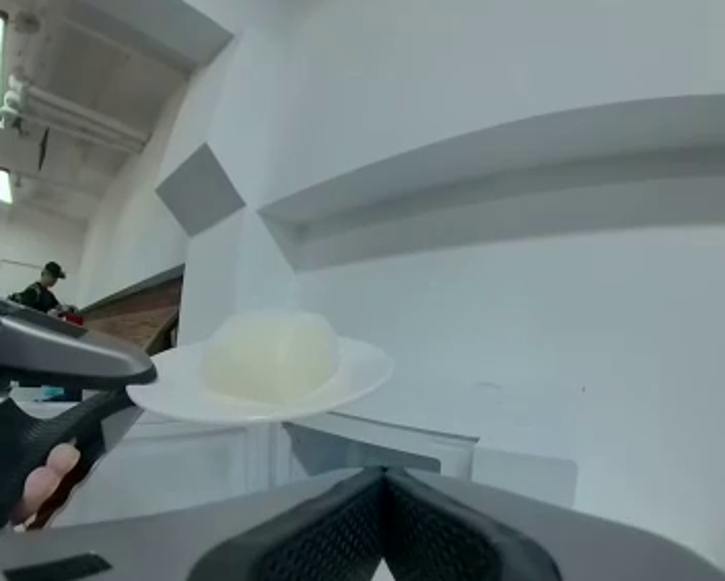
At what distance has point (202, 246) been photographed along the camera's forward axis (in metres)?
0.965

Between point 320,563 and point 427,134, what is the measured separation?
0.607 m

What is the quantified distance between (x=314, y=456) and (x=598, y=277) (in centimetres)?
60.6

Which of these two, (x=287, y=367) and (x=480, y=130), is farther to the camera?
(x=480, y=130)

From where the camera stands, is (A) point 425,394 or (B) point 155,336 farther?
(B) point 155,336

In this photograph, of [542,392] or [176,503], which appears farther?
[542,392]

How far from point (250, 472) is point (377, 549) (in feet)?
1.349

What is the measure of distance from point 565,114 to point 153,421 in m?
0.726

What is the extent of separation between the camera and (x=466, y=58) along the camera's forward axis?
51.2 centimetres

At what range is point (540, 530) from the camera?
5.6cm

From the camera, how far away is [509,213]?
1.885ft

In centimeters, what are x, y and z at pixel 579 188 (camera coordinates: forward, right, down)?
(49.7, 40.6, -20.1)

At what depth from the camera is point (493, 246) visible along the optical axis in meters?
0.585

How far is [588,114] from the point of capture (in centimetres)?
38.4

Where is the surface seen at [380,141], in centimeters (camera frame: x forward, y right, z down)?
(60.3, 3.2, -30.4)

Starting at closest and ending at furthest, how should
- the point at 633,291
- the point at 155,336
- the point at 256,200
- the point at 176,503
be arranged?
the point at 176,503, the point at 633,291, the point at 256,200, the point at 155,336

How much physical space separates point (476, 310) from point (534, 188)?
0.893 feet

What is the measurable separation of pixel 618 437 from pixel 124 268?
2.587m

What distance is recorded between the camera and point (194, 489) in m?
0.363

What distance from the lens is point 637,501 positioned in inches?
13.16

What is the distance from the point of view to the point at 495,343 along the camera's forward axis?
54.8 cm

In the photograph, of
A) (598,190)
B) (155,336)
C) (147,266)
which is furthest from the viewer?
(147,266)

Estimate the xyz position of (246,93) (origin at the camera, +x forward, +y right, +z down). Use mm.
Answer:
(833, -353, -585)
